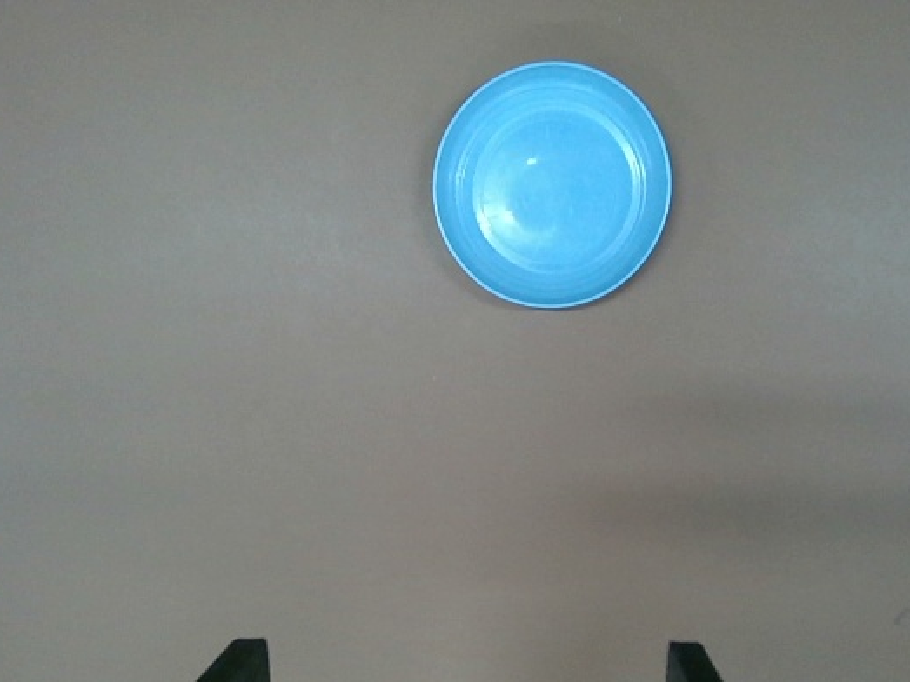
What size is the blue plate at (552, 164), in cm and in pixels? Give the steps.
Actual size: about 19.6 cm
Edges: (552, 63), (552, 307)
Size in the image = 307 - 63 = 244 px
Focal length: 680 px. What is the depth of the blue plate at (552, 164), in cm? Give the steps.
Distance = focal length * actual size / size in the image = 680 * 19.6 / 244 = 54.6 cm
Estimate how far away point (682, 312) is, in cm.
60.0
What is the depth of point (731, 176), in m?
0.579
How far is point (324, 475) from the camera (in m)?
0.636
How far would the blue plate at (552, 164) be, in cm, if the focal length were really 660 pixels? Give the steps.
Distance = focal length * actual size / size in the image = 660 * 19.6 / 244 = 53.0 cm
